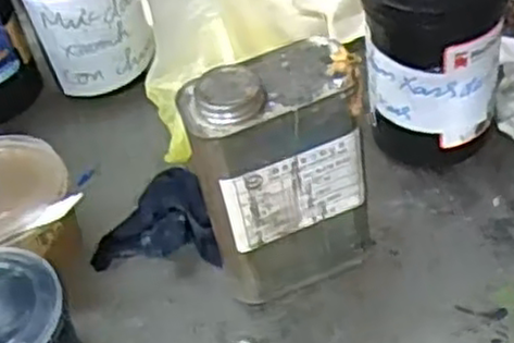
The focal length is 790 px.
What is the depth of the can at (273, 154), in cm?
54.1
